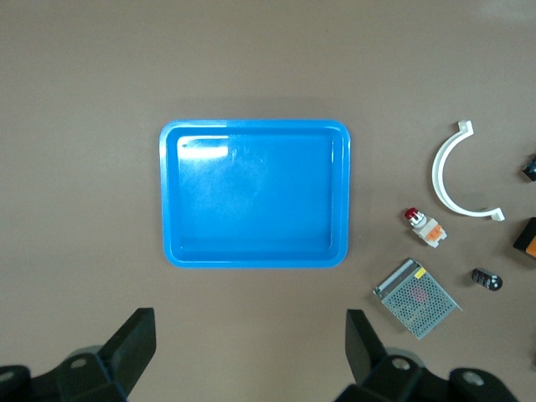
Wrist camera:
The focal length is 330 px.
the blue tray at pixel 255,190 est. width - 33 centimeters
